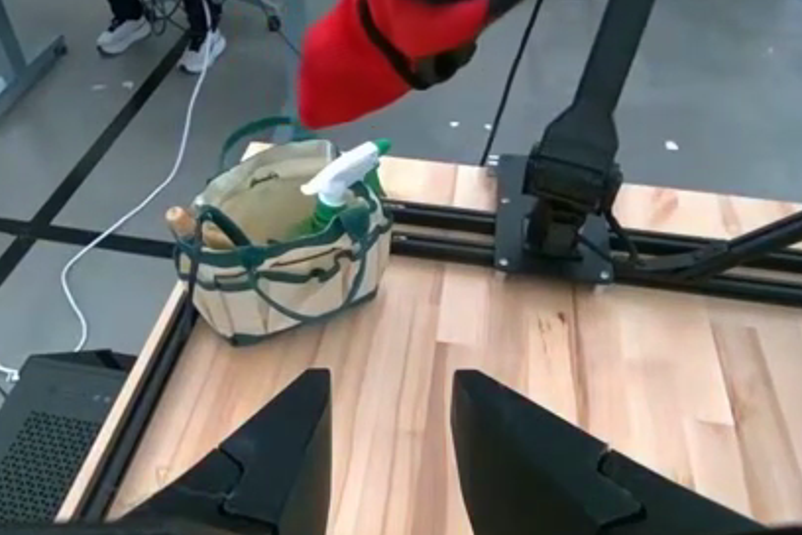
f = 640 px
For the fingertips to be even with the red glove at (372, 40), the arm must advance 19.8 cm.
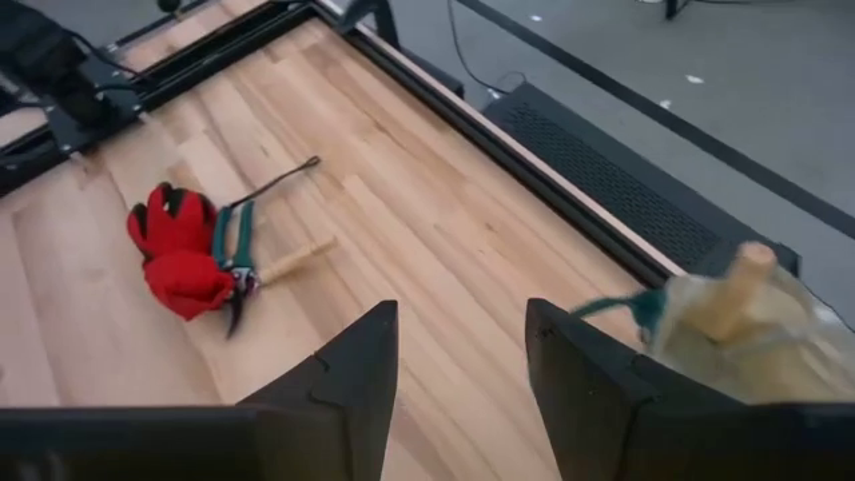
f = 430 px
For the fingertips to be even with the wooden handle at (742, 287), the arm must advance 13.8 cm.
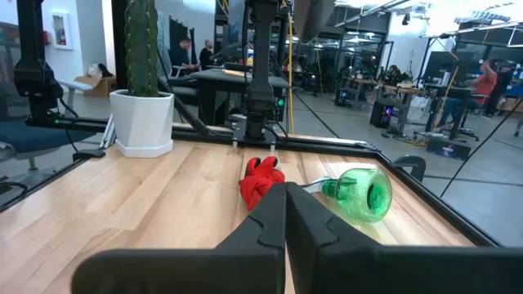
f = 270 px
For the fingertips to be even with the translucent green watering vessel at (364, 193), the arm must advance 27.1 cm.
